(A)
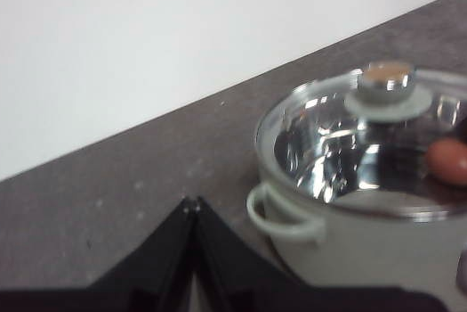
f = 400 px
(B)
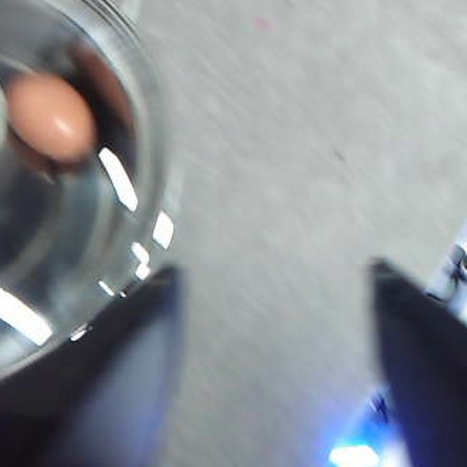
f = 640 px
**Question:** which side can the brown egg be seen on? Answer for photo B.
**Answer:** left

